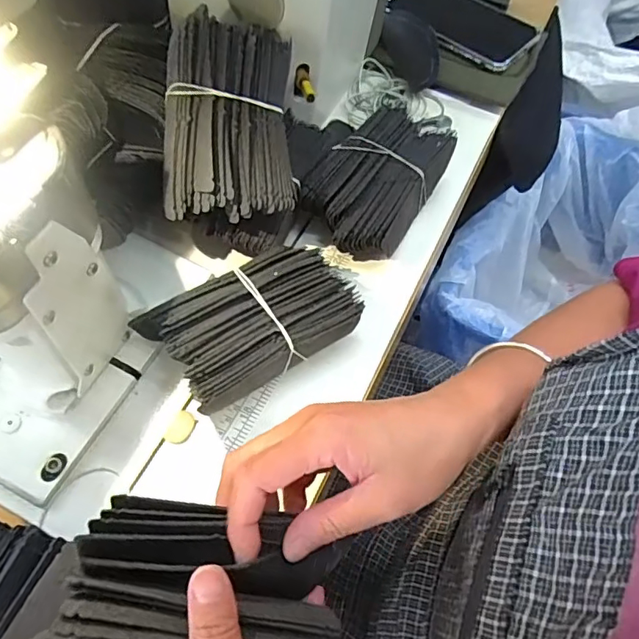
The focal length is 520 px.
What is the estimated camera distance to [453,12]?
1.880 feet

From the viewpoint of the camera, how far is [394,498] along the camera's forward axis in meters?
0.246

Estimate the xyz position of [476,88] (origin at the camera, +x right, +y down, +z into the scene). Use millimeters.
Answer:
(159, -235, 523)

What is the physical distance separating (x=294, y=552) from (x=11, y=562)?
0.166 metres

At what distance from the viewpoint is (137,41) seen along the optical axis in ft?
1.252

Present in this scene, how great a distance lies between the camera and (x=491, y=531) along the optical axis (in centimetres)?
22.7

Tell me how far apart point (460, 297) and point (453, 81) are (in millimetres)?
241

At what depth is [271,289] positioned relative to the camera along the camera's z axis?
35.5cm

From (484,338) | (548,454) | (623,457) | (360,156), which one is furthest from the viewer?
(484,338)

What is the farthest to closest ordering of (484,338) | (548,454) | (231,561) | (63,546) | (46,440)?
(484,338)
(46,440)
(63,546)
(231,561)
(548,454)

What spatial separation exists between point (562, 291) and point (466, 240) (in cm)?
39.0

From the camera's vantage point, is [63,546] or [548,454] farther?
[63,546]

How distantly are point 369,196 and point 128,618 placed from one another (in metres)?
0.315

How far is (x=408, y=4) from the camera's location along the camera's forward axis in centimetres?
57.6

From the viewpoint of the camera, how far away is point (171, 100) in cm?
34.7

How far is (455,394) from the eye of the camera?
0.282 metres

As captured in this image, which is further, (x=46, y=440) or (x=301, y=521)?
(x=46, y=440)

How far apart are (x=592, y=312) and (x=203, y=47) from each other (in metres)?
0.326

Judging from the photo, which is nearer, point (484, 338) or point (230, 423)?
point (230, 423)

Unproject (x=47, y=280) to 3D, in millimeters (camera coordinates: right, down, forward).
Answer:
(-137, -19, 259)

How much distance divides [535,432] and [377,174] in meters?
0.251

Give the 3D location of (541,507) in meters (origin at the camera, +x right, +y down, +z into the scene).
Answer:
(0.089, 0.075, 0.206)

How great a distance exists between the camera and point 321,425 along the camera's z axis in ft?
0.808
